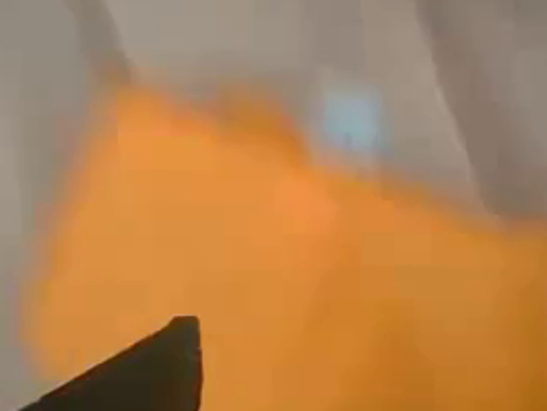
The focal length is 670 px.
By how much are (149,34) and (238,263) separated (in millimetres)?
73

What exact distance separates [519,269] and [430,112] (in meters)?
0.05

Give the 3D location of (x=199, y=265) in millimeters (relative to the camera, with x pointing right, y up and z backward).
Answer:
(-20, -16, -184)

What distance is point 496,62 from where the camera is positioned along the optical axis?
7.65 inches

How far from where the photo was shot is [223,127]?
0.623 feet

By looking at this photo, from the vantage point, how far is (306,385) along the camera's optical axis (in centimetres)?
18.2

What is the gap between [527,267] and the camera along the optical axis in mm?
186

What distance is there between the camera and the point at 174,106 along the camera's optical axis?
19.5 centimetres

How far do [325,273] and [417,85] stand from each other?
62mm

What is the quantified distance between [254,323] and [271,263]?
17mm

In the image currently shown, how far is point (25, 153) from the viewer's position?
7.92 inches

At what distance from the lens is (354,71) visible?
196 mm

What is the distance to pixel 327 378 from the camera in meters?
0.18

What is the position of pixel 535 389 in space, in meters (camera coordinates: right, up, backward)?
(0.076, -0.053, -0.185)

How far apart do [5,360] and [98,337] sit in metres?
0.03

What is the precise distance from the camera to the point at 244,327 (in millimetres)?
180

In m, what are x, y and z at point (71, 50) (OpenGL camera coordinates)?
(-0.059, 0.045, -0.201)

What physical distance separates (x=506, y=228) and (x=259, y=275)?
0.07 meters
